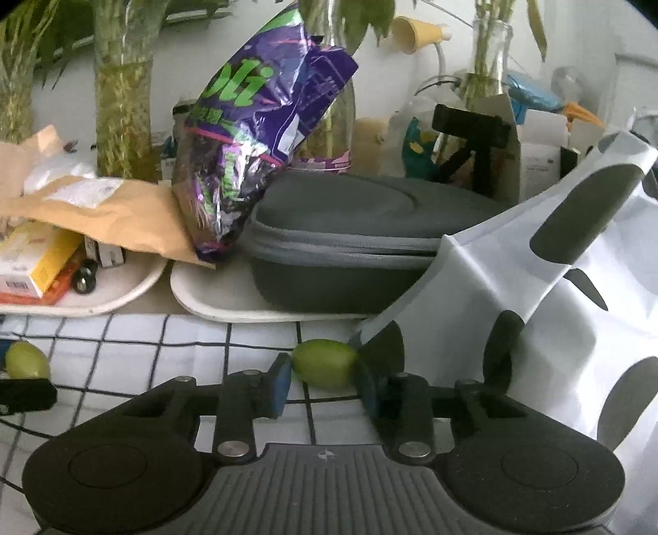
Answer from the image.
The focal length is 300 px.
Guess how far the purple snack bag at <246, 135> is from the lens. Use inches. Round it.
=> 8
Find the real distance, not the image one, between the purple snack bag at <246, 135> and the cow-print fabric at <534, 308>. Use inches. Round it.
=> 9
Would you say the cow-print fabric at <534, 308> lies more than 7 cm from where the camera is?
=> Yes
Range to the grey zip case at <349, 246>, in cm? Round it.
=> 17
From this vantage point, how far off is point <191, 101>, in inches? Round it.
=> 22
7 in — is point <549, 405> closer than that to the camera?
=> Yes
